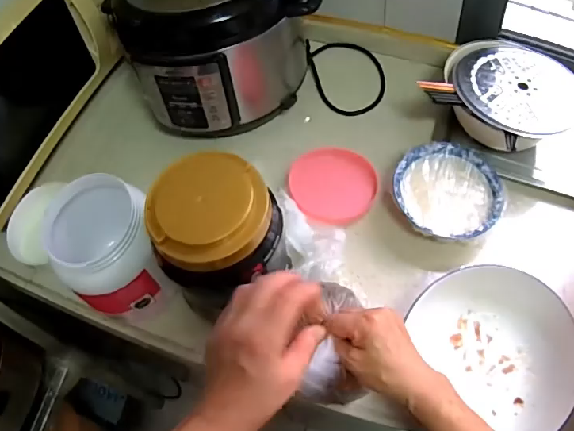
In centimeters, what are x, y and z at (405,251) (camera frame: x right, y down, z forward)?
(15.5, 4.6, 62.4)

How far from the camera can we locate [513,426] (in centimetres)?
47.5

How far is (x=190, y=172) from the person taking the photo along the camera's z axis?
1.531ft

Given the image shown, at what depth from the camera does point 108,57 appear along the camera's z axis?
77.5 centimetres

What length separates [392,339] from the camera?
407mm

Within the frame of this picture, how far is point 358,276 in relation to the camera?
597mm

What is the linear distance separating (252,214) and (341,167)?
26.3 centimetres

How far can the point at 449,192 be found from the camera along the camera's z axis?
1.999 ft

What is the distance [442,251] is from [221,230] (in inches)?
12.61

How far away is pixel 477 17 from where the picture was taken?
67.9 centimetres

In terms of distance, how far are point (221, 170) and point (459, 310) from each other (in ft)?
1.072

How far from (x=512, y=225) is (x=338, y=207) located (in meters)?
0.248

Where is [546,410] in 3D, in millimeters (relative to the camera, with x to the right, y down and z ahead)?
(302, 223, 478)

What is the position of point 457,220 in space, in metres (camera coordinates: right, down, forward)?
(0.210, 0.005, 0.578)

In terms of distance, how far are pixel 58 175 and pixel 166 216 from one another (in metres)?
0.397

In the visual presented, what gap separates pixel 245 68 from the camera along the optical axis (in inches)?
27.31

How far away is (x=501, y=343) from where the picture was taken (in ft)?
1.742

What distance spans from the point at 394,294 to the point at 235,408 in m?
0.303
